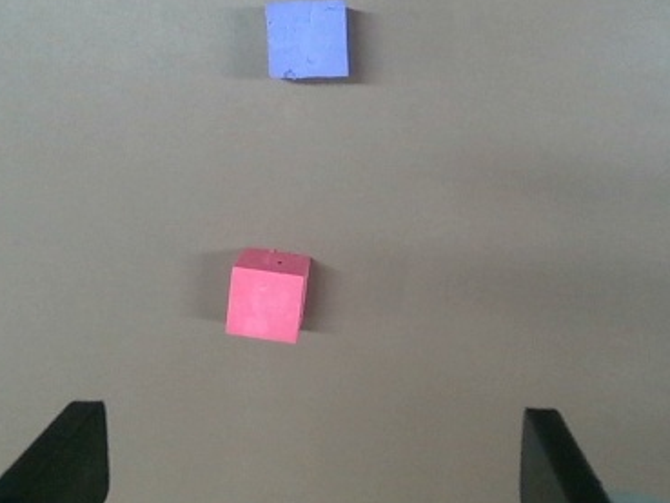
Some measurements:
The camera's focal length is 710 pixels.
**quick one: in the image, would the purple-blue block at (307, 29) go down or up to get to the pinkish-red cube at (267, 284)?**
down

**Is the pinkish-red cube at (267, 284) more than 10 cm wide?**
no

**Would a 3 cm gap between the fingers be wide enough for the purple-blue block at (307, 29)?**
no

